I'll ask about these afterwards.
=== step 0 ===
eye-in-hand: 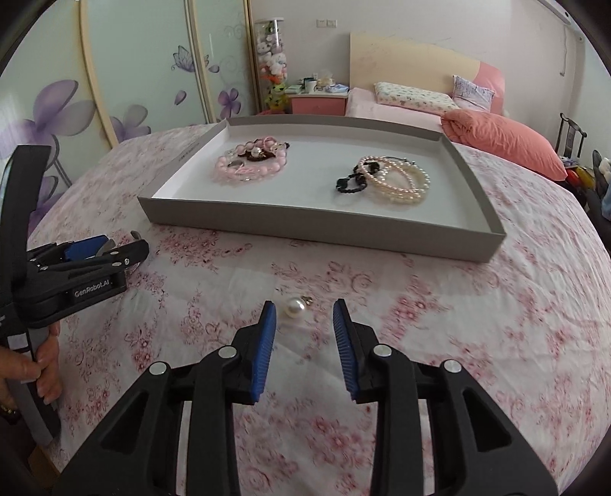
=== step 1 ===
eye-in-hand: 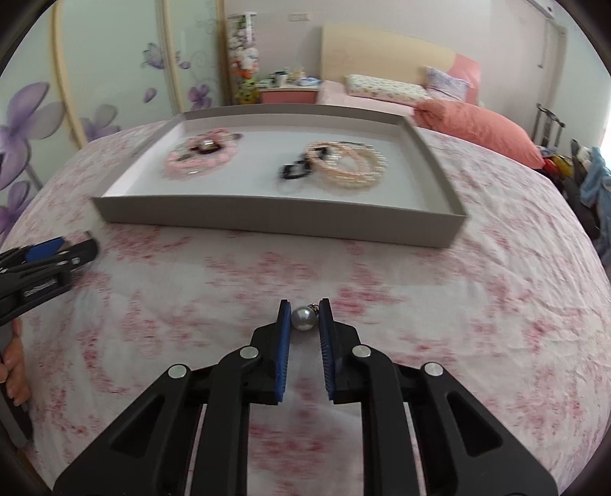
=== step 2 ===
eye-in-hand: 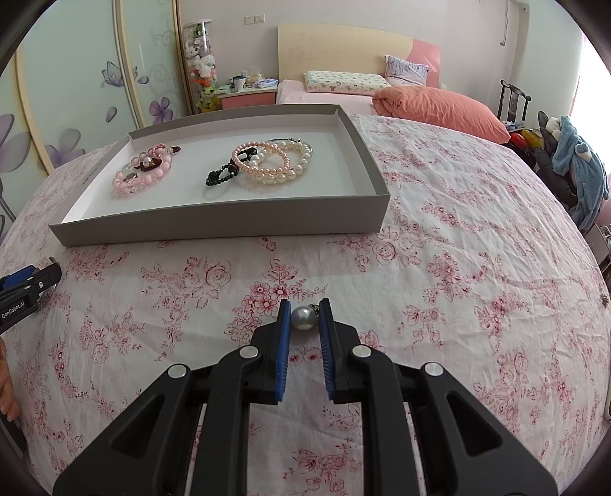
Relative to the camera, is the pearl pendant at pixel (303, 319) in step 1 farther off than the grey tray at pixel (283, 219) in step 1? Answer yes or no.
no
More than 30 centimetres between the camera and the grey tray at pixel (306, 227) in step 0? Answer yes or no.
no
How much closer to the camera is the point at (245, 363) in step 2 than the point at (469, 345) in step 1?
4.4 centimetres
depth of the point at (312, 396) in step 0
11.0 centimetres
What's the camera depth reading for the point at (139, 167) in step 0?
31.3 centimetres
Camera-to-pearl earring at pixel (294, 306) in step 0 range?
13.7 centimetres
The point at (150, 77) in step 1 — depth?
86.7 centimetres
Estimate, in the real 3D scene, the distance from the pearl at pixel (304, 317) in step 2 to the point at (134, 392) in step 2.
11.4 centimetres
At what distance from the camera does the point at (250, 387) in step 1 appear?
6.1 centimetres
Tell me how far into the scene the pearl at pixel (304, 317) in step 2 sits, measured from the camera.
11.9 centimetres
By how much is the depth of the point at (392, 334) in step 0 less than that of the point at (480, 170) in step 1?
12.2 centimetres
